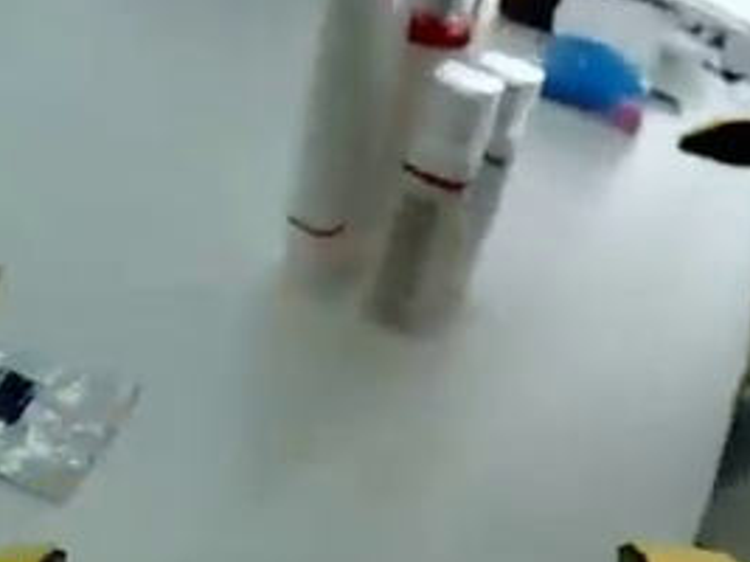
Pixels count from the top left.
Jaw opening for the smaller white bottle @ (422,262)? 2.7 cm
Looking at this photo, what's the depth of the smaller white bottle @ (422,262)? 25.2 cm
